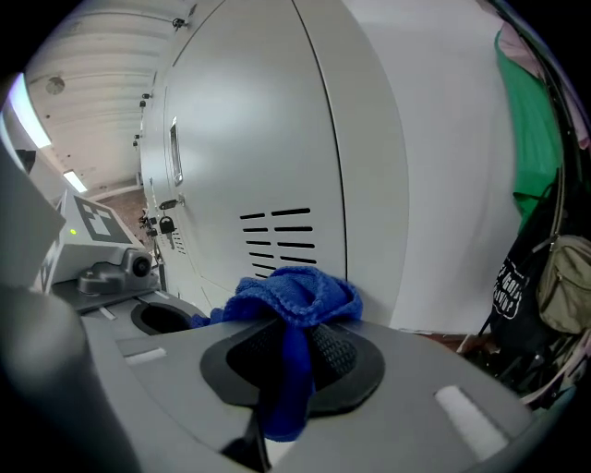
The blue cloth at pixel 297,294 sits 8.8 cm from the camera.
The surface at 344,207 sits 6.7 cm from the camera.
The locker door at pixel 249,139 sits 8.2 cm from the camera.
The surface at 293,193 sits 7.9 cm from the camera.
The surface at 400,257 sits 6.1 cm from the camera.
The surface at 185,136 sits 12.7 cm from the camera.
